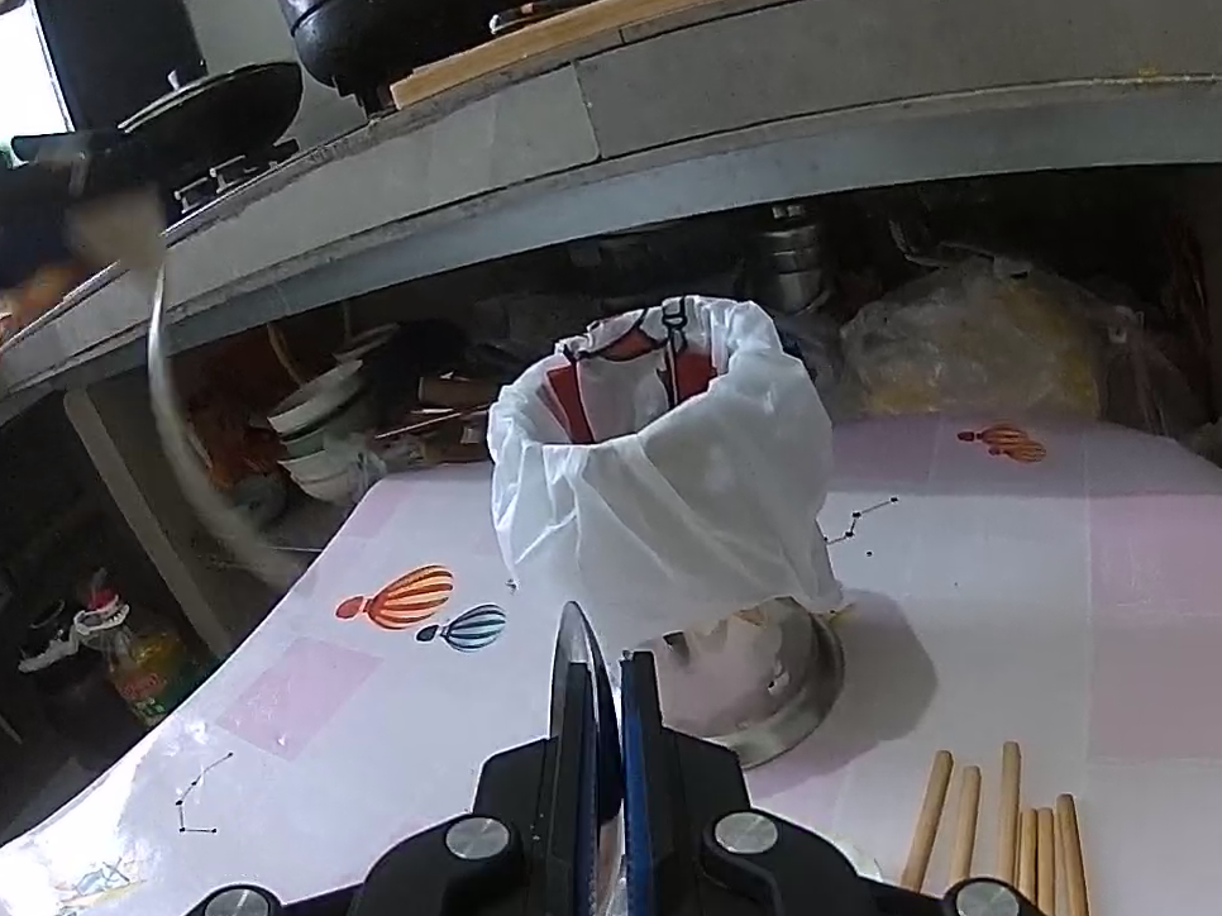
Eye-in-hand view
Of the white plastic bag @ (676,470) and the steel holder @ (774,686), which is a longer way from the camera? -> the steel holder
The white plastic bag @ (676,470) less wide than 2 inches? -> no
